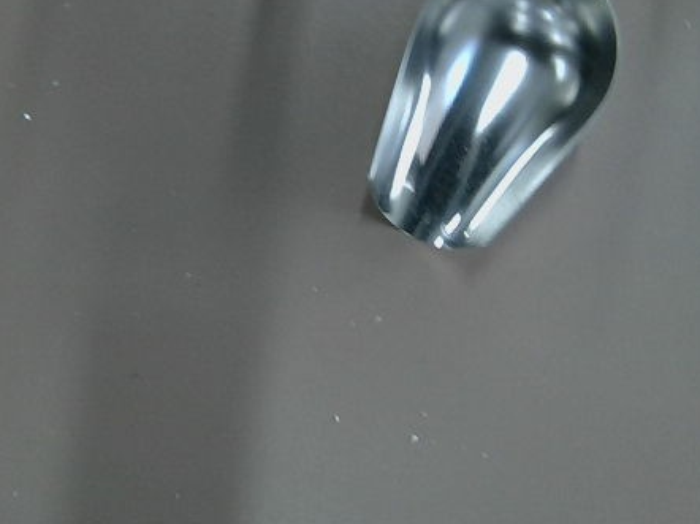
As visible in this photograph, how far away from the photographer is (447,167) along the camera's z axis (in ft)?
1.200

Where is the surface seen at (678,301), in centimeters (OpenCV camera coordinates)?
(17.0, 2.0, 38.9)

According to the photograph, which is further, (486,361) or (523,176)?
(486,361)

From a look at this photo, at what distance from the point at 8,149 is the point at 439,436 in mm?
270

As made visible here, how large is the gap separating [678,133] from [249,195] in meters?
0.228

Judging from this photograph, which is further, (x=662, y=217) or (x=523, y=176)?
(x=662, y=217)

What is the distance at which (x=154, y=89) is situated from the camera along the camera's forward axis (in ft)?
1.244

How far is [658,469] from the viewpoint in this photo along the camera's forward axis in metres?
0.388

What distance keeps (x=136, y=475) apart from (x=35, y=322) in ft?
0.312

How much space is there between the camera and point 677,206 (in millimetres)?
389

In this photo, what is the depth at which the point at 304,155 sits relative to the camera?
0.382m

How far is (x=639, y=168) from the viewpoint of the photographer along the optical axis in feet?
1.274

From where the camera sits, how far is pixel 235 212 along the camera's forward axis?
0.380 metres

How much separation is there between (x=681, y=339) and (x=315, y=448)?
0.197 m

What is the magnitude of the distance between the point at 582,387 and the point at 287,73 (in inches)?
8.80

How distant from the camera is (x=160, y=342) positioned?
0.379 meters

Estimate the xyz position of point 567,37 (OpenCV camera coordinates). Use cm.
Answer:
(10.6, -11.0, 35.6)

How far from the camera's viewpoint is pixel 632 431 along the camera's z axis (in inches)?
15.26

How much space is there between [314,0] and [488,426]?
24.1 cm

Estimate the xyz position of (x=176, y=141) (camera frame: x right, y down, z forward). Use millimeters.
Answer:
(-91, -63, 379)

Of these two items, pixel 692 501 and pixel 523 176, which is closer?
pixel 523 176
